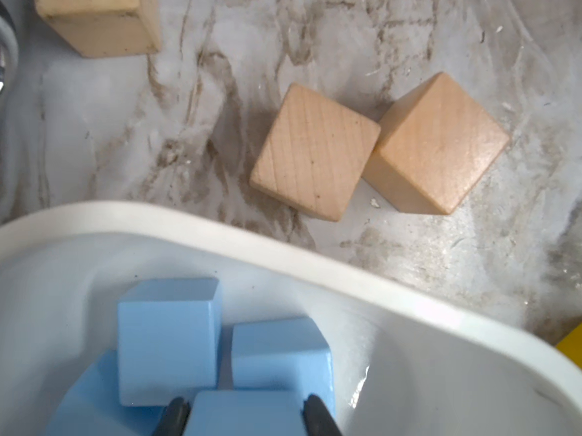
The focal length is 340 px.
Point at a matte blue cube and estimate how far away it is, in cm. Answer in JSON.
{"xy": [278, 351], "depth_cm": 10.1}
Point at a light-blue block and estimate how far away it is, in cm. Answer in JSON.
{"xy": [169, 312], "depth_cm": 9.8}
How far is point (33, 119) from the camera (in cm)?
12.5
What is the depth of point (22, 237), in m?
0.06
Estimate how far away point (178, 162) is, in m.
0.13
